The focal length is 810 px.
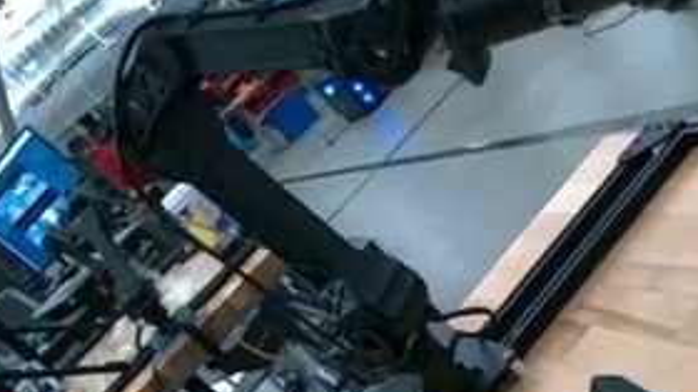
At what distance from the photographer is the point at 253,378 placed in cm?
330.1

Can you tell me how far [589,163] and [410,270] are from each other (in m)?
0.36

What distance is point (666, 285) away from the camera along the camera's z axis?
2.213 ft

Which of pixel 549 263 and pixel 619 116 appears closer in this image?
pixel 549 263

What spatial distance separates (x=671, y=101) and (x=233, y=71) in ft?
9.00

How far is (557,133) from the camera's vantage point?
3.67 metres

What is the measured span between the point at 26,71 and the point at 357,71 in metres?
5.11

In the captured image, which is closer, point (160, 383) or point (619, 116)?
point (160, 383)

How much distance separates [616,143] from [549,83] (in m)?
3.42

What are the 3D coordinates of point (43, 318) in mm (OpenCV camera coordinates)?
(-1244, 511, 3447)

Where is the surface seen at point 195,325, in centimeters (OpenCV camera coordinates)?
(-35.3, 30.6, 192.4)

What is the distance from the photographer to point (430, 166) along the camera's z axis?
4829 millimetres

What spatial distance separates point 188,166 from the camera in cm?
68.5

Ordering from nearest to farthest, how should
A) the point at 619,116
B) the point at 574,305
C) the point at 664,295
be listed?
the point at 664,295 → the point at 574,305 → the point at 619,116

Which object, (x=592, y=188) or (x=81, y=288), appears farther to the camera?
(x=81, y=288)

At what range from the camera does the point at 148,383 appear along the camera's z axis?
6.123 ft

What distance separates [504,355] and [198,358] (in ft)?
4.22

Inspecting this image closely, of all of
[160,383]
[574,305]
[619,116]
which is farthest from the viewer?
[619,116]

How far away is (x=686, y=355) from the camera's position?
58.7 centimetres

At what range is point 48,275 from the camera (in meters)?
3.60

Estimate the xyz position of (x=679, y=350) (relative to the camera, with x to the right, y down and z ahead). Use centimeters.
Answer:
(25.9, 12.0, 60.0)

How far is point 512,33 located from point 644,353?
29.9cm

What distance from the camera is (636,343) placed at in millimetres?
646
